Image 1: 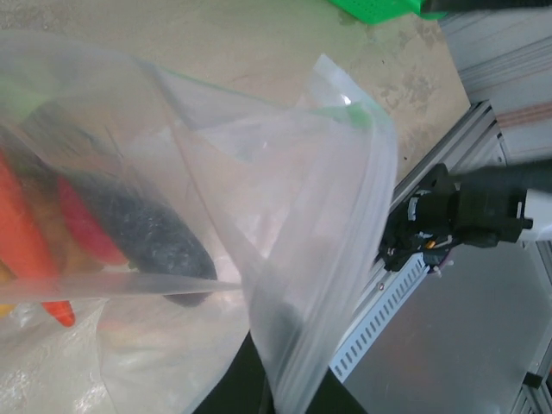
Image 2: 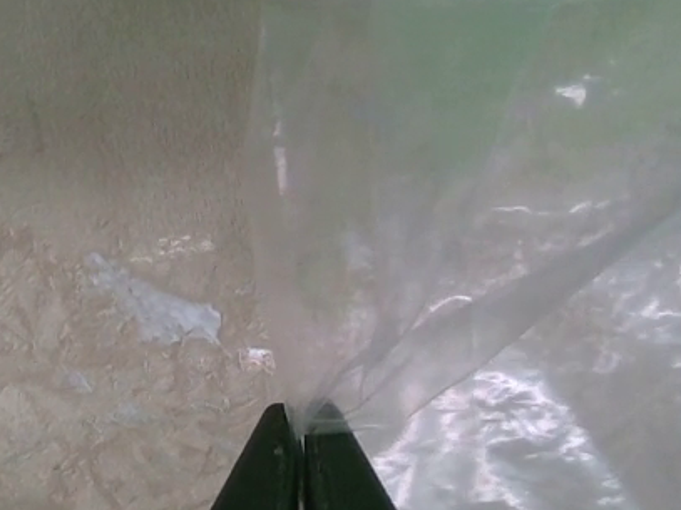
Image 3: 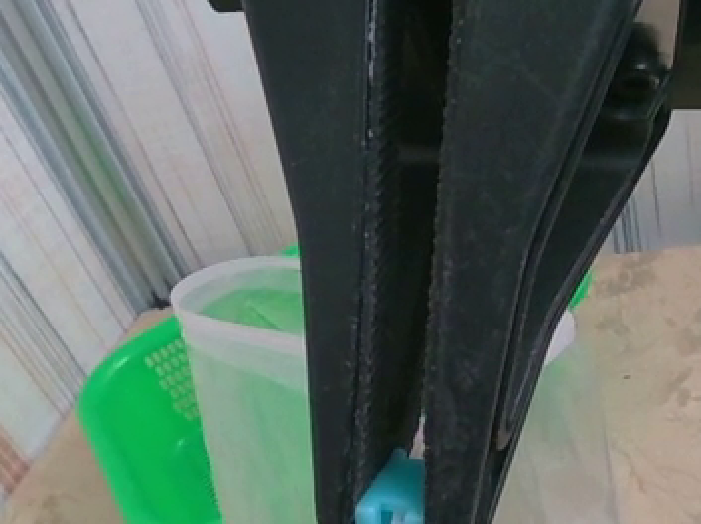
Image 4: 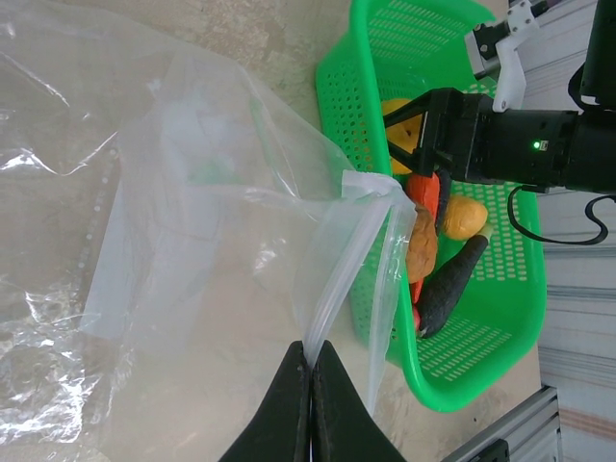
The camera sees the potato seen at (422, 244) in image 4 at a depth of 363 millimeters.
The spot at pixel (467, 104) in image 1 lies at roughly 602 millimeters from the camera.
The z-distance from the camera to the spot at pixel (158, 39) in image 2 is 132 millimeters.
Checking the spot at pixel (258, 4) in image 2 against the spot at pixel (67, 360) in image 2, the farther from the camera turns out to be the spot at pixel (67, 360) in image 2.
